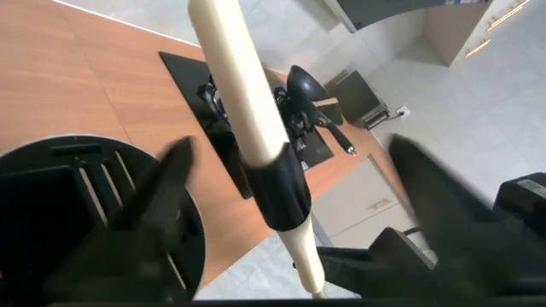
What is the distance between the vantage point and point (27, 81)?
15.80 inches

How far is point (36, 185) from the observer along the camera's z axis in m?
0.17

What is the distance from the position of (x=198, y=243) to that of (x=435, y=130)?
215.7 centimetres

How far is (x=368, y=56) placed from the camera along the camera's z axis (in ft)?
5.68

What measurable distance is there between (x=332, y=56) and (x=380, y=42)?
1.280 feet

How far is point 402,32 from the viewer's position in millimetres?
1656

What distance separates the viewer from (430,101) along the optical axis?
1961mm

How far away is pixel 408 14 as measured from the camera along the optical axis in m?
1.45

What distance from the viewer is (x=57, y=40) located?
472 mm

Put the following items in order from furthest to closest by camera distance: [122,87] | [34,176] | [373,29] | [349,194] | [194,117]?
[349,194] → [373,29] → [194,117] → [122,87] → [34,176]

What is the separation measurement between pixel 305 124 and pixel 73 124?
0.63 meters

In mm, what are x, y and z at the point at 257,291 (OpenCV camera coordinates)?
(-75, 799, 1663)

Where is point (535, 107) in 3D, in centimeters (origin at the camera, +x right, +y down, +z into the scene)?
(167.7, -31.2, 173.4)

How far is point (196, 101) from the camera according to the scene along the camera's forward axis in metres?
0.68

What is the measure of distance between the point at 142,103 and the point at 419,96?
6.482 ft

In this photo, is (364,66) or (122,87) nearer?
(122,87)

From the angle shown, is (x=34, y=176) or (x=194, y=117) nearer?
(x=34, y=176)

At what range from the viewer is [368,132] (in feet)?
6.58

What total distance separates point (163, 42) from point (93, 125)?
1.147 feet

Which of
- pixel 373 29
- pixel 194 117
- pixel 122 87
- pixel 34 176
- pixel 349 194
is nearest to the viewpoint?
pixel 34 176

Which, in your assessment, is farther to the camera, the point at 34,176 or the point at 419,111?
the point at 419,111

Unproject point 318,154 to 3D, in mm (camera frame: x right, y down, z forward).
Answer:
(182, -9, 1048)

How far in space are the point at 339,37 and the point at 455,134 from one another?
123.4 cm
